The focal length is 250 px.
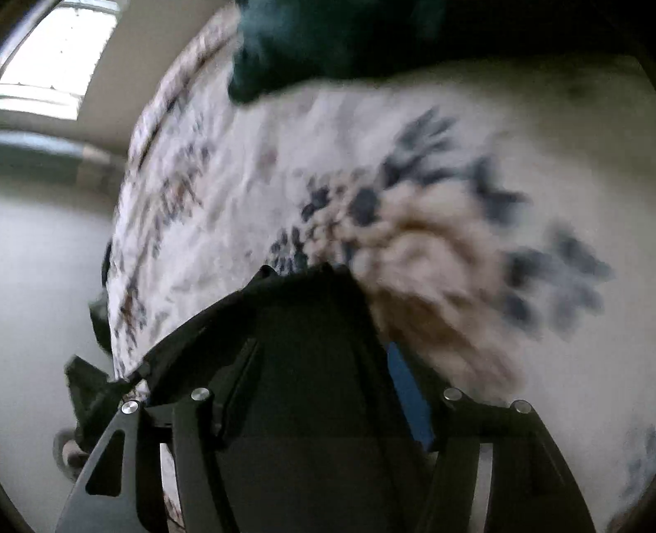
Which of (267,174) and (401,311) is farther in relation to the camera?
(267,174)

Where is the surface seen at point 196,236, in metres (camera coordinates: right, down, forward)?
(-0.165, -0.039, 0.288)

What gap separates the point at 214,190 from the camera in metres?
0.274

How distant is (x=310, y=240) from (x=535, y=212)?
0.512 ft

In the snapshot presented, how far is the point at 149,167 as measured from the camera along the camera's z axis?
468 millimetres

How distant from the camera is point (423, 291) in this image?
0.142 metres

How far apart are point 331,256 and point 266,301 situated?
0.191 feet

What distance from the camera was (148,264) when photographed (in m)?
0.393

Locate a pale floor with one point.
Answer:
(42, 287)

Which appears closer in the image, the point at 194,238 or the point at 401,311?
the point at 401,311

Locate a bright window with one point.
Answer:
[51,60]

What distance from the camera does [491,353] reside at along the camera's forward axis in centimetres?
11.5

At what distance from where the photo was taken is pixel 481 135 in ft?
0.405

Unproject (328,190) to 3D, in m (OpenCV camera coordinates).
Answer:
(0.000, -0.057, 0.185)

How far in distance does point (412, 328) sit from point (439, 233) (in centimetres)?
5.9

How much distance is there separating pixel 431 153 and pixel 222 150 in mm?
250

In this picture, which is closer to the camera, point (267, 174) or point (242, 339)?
point (242, 339)

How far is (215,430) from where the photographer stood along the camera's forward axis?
61 mm

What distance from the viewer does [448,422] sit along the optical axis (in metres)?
0.061
